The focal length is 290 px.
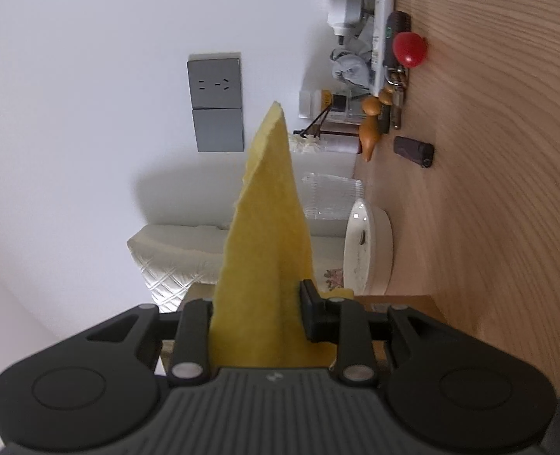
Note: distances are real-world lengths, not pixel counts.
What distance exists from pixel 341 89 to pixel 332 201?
0.173 metres

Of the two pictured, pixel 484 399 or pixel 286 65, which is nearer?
pixel 484 399

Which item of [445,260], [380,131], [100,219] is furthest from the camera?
[100,219]

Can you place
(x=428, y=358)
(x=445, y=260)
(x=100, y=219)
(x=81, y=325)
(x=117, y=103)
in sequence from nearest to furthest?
(x=428, y=358) → (x=445, y=260) → (x=117, y=103) → (x=100, y=219) → (x=81, y=325)

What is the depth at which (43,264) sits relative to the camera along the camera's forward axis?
86.8 cm

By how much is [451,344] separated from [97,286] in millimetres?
1117

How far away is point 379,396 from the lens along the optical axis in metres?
0.052

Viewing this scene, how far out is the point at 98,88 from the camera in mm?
422

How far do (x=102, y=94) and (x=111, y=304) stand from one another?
84.9 centimetres

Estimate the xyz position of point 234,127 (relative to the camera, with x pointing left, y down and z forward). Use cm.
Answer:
(7.8, -17.0, 47.7)

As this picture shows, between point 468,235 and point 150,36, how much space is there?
491mm

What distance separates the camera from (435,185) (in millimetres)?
205

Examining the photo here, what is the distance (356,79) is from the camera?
1.108 ft

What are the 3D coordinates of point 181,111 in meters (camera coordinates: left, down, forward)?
(0.169, -0.200, 0.460)

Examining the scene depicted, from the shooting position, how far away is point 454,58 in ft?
0.514

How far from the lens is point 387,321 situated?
3.33 inches

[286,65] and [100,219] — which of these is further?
[100,219]

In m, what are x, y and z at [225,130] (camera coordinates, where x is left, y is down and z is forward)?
(0.093, -0.168, 0.483)

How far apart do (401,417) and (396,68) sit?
0.296 meters

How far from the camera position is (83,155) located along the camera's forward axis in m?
0.527

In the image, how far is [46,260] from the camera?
2.773 ft

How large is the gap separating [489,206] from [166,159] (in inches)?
21.07
